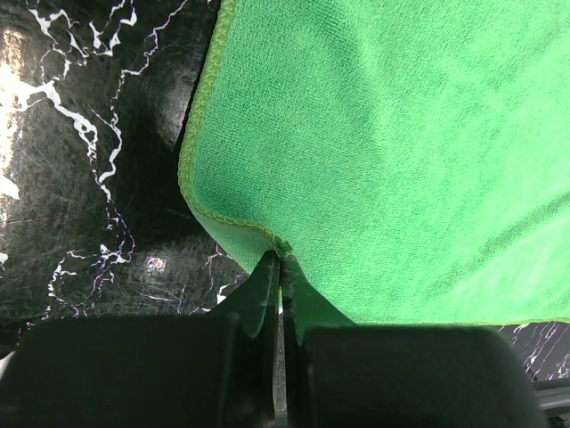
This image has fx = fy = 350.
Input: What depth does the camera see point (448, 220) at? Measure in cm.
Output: 22.3 centimeters
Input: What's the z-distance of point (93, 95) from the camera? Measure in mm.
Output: 119 millimeters
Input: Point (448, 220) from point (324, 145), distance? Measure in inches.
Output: 4.3 inches
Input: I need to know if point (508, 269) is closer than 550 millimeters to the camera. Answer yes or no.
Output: Yes
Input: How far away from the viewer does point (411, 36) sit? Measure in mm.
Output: 160 millimeters
